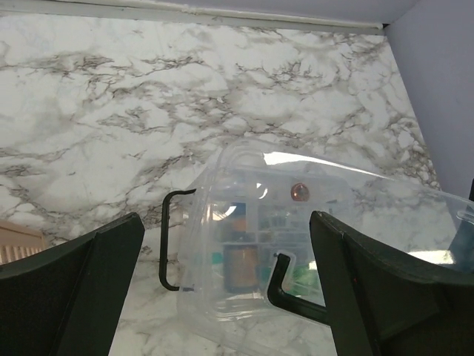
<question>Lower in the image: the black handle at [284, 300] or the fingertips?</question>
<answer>The black handle at [284, 300].</answer>
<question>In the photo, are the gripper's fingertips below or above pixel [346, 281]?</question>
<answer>Above.</answer>
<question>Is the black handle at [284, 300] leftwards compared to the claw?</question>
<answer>Nope.</answer>
